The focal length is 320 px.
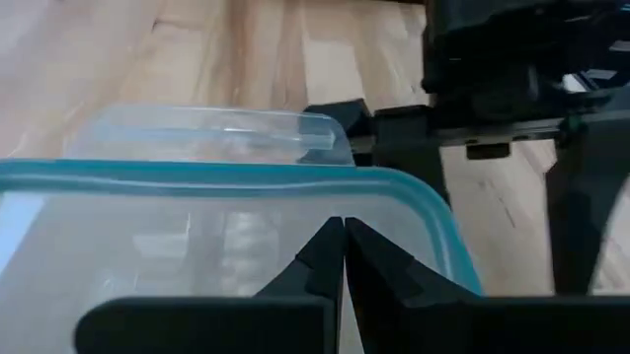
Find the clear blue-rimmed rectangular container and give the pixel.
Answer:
(245, 177)

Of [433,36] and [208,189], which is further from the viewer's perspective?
[208,189]

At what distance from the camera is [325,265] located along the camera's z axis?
0.070m

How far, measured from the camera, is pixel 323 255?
75 mm

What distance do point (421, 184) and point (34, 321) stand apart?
16.9cm

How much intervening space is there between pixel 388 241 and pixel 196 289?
102mm

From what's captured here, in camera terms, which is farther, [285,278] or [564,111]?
[564,111]

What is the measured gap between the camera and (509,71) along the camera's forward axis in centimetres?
13.3

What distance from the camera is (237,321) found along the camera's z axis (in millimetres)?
35

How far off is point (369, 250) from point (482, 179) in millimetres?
149

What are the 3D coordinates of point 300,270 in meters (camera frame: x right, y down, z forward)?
(-0.003, 0.020, 0.068)

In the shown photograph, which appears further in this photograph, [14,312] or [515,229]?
[515,229]

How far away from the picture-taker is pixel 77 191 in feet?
0.514

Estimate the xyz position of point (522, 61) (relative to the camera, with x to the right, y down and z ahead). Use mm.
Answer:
(85, -47, 130)

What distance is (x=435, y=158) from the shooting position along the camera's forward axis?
140mm

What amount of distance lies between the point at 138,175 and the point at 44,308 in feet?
0.218

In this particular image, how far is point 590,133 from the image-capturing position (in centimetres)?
11.2

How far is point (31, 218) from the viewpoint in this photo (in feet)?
0.483
